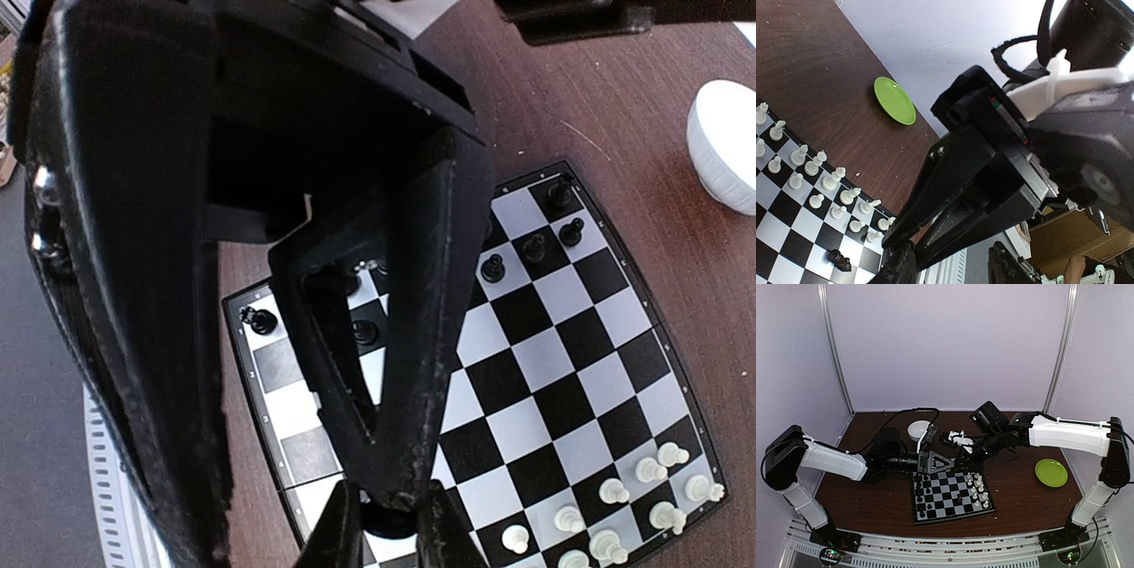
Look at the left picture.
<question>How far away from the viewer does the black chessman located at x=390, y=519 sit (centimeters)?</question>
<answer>8.0 cm.</answer>
